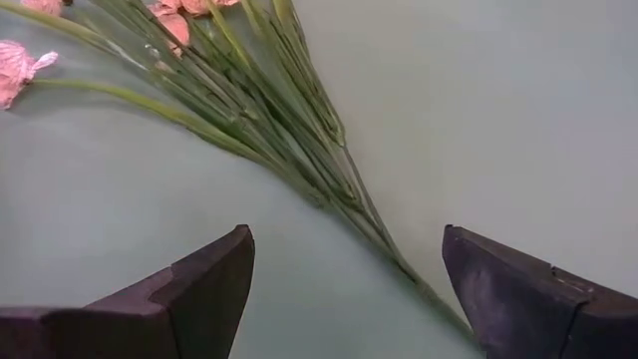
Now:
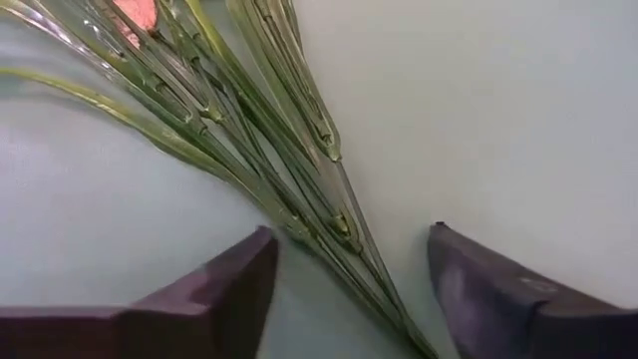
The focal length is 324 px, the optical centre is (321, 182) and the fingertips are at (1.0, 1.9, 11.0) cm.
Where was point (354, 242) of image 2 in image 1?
[358, 204]
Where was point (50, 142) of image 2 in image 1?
[109, 138]
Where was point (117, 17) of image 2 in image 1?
[166, 38]
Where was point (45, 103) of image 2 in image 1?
[107, 108]
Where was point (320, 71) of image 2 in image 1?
[327, 78]
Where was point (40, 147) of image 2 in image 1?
[100, 143]
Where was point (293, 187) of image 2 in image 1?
[310, 166]
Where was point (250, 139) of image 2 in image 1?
[276, 131]
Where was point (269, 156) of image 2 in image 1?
[291, 143]
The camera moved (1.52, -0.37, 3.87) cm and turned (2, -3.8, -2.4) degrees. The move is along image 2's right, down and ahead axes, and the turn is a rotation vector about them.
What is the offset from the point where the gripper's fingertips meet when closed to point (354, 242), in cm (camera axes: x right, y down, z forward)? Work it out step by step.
Same point in image 1: (358, 204)
Lens distortion: small
Without the rotation = (358, 204) rotated by (-2, 3.8, 2.4) degrees = (379, 218)
Parallax in x = 379 − 354 = 25 px
Pixels from centre = 379 − 321 = 58 px
Depth = (focal length × move right − pixels from centre × move ahead) ÷ parallax = (324 × 1.52 − 58 × 3.87) ÷ 25 = (492.48 − 224.46) ÷ 25 = 268.02 ÷ 25 = 10.7 cm
Right of the camera = (x − centre x) × depth ÷ focal length = (354 − 321) × 10.7 ÷ 324 = 1.1 cm
Down from the camera = (y − centre y) × depth ÷ focal length = (242 − 182) × 10.7 ÷ 324 = 2.0 cm
Offset = (right, down, depth) − fingertips = (1.1, 2.0, 10.7) − (1.0, 1.9, 11.0) = (0.1, 0.1, -0.3) cm
If I closed now, would that point be between the fingertips? yes
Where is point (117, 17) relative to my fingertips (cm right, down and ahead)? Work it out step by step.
Same point in image 1: (166, 38)
Lens distortion: small
Without the rotation = (166, 38) rotated by (-2, 3.8, 2.4) degrees = (199, 49)
Parallax in x = 199 − 117 = 82 px
Pixels from centre = 199 − 321 = -122 px
Depth = (focal length × move right − pixels from centre × move ahead) ÷ parallax = (324 × 1.52 − (-122) × 3.87) ÷ 82 = (492.48 − (-472.14)) ÷ 82 = 964.62 ÷ 82 = 11.8 cm
Right of the camera ≈ -7.6 cm
Down from the camera ≈ -6.1 cm
Offset = (right, down, depth) − fingertips = (-7.6, -6.1, 11.8) − (1.0, 1.9, 11.0) = (-8.6, -8.0, 0.8) cm
If I closed now, would that point be between the fingertips? no
